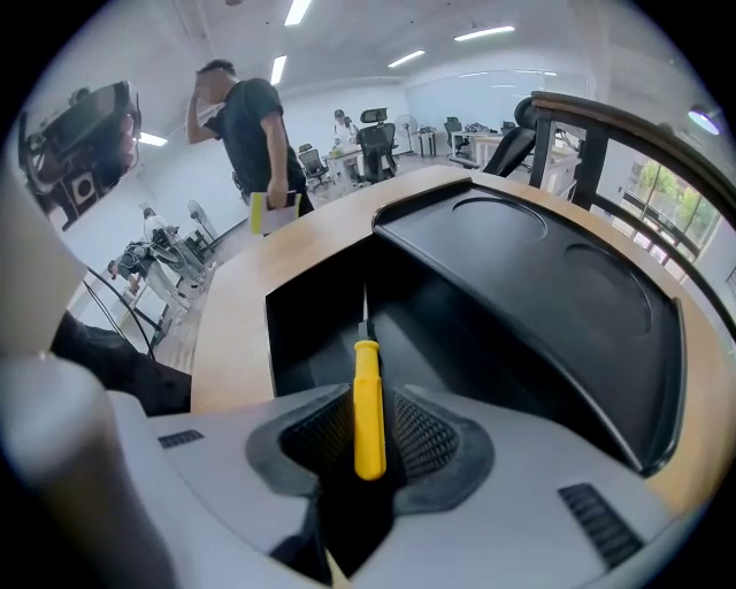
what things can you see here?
there's a screwdriver, a gripper, a black container with a lid or tray, a wooden table, office chairs, desks, fans and some people.
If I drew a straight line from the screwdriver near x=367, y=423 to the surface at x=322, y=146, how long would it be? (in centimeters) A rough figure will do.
The distance separating the screwdriver near x=367, y=423 and the surface at x=322, y=146 is roughly 530 cm.
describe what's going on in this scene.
a gripper is holding a yellow-handled screwdriver over a black tray-like container on a wooden table. behind it is a bright white office space with desks, chairs and a few people. a man in a dark t-shirt stands nearby with a hand up to his head.
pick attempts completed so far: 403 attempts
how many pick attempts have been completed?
403 attempts have been completed so far.
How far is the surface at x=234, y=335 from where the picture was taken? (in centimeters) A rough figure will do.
The surface at x=234, y=335 appears at a camera distance of 21 cm.
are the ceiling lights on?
yes, they're on
